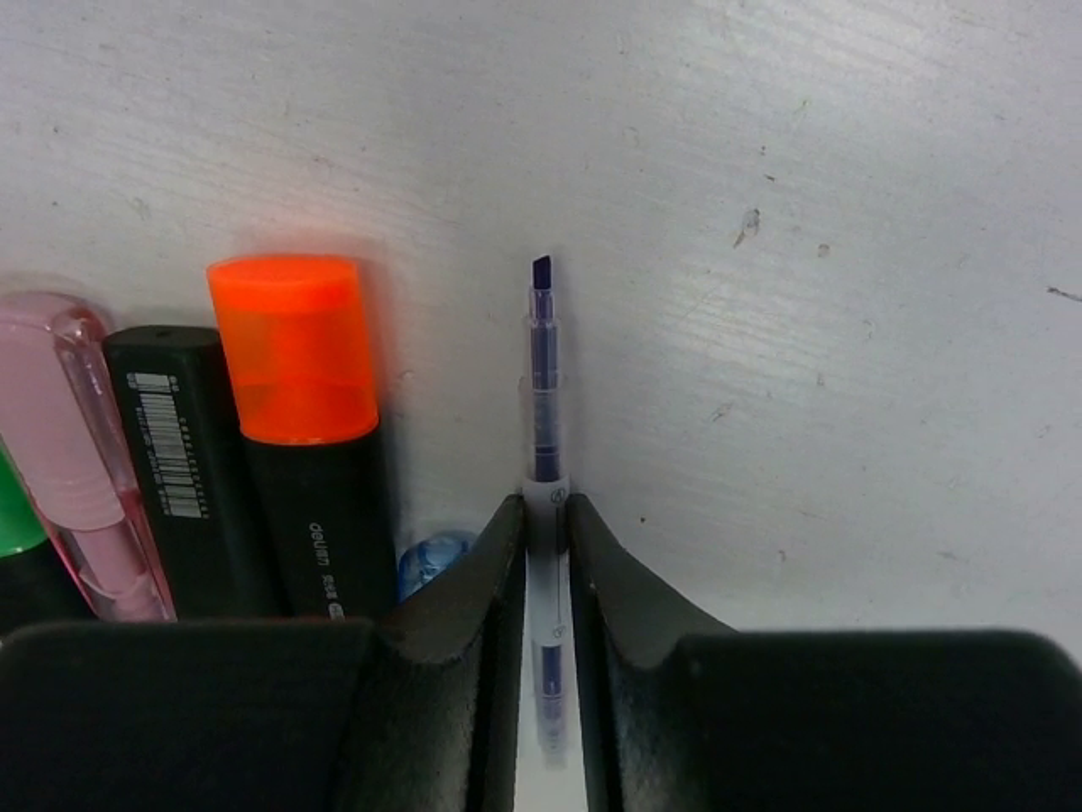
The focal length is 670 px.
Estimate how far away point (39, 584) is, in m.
0.151
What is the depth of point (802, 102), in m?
0.109
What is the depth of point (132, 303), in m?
0.130
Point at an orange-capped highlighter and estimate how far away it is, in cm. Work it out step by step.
Pixel: (291, 312)
Opposite edges: (247, 447), (378, 426)
Size in the image = sqrt((378 - 247)**2 + (447 - 426)**2) = 133 px
Physical size ~ 2.5 cm
Distance = focal length * physical size / size in the image = 670 * 2.5 / 133 = 12.6 cm
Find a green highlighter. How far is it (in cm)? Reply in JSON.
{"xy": [39, 591], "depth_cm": 15.1}
